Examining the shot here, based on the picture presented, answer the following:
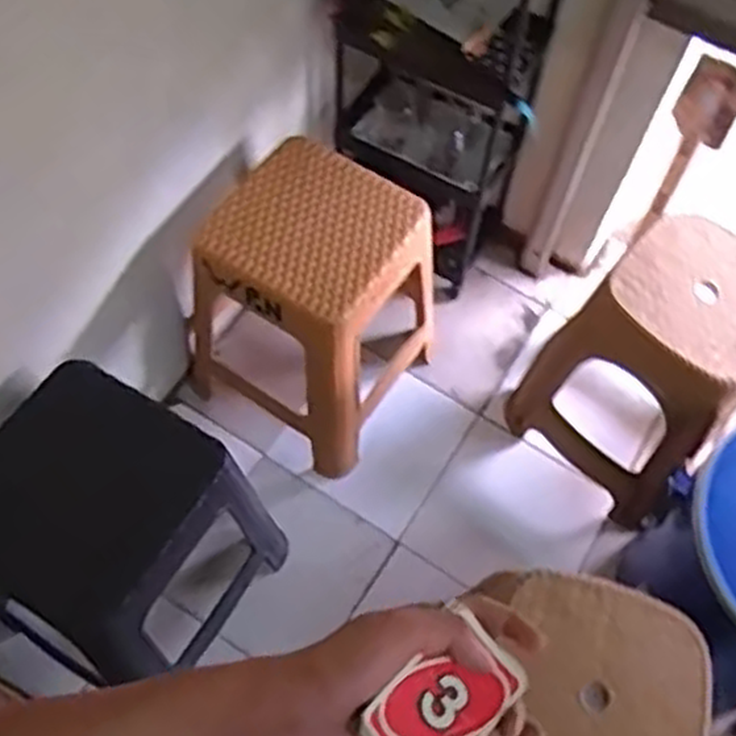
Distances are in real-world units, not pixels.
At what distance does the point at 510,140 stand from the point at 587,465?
62.0cm

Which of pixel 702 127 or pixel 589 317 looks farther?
pixel 702 127

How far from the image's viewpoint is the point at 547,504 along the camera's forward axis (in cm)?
156.2

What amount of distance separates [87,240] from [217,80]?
309mm

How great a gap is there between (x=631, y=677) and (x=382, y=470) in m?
0.684

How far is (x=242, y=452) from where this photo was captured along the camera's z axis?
5.177 feet

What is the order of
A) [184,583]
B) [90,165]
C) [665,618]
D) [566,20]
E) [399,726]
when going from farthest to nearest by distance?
[184,583]
[566,20]
[90,165]
[665,618]
[399,726]

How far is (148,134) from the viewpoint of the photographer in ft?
4.006

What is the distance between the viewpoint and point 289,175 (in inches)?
52.82

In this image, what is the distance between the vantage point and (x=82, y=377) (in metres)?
1.152

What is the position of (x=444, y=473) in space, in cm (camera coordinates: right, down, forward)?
(14.2, 19.4, 159.0)

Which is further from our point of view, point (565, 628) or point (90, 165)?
point (90, 165)

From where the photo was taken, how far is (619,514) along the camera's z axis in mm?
1531

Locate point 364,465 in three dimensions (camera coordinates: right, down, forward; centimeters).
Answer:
(-0.7, 18.4, 163.1)

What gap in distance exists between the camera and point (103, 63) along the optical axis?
3.520 feet

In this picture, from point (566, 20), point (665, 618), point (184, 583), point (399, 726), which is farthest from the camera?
point (184, 583)

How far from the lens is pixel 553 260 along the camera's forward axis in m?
1.781

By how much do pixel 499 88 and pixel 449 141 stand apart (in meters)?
0.166

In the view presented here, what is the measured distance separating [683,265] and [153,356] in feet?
2.884

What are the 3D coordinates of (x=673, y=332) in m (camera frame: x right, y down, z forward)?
(0.452, -0.053, 1.243)

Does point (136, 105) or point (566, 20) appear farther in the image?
point (566, 20)

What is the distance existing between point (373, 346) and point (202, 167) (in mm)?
526

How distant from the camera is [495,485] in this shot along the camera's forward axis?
5.181 feet
